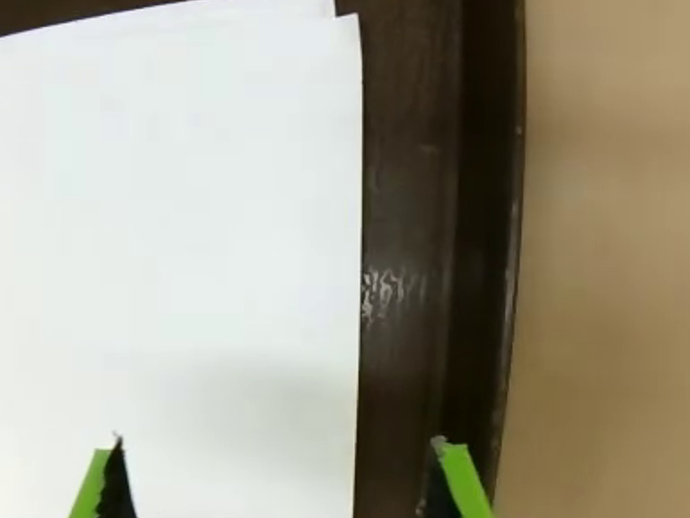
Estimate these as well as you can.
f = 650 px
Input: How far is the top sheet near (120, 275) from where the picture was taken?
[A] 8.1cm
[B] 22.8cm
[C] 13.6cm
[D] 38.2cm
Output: B
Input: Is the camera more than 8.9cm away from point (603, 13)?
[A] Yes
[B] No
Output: A
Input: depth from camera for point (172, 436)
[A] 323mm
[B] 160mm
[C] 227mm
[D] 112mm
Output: C
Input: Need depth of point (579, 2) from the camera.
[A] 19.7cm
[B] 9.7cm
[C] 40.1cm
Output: A
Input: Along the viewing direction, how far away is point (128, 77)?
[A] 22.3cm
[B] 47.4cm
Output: A
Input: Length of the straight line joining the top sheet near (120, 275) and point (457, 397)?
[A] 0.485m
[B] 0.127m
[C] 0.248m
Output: B
